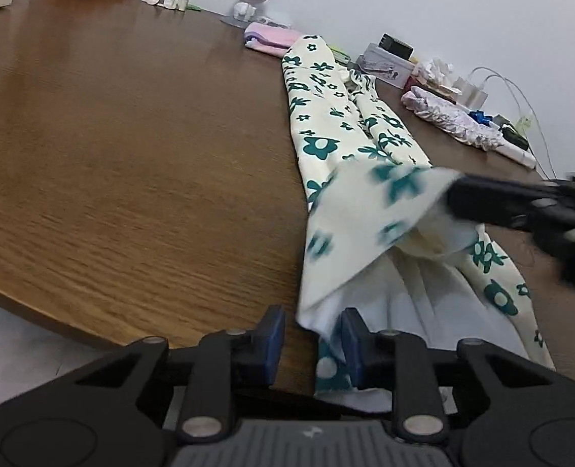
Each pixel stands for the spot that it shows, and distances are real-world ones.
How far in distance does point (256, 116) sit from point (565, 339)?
36.9 cm

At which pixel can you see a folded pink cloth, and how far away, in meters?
(270, 38), 0.565 meters

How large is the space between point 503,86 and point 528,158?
19.0cm

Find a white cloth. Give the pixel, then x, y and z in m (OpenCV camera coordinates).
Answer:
[452,116], at (0.286, -0.203, 0.592)

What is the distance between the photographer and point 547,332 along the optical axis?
10.48 inches

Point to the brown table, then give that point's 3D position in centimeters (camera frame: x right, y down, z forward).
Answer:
[87, 134], at (-14.7, -7.0, 24.2)

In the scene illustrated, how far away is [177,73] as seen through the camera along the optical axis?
385 mm

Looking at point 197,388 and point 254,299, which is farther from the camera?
point 254,299

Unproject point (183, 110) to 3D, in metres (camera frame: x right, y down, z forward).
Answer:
(-0.095, -0.110, 0.320)

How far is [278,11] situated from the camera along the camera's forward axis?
0.73 meters

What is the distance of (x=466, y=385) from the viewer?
77 millimetres

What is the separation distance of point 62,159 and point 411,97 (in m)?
0.57

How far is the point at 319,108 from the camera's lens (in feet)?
1.25

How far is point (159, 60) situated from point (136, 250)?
311 millimetres

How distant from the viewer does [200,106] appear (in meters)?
0.34

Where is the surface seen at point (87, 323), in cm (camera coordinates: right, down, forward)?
(-8.7, 3.9, 14.4)

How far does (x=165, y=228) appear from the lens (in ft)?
0.67

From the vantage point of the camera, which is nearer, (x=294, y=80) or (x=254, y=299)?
(x=254, y=299)

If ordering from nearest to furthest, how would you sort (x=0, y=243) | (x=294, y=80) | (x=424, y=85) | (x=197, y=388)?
(x=197, y=388), (x=0, y=243), (x=294, y=80), (x=424, y=85)

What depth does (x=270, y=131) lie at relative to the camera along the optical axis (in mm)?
349
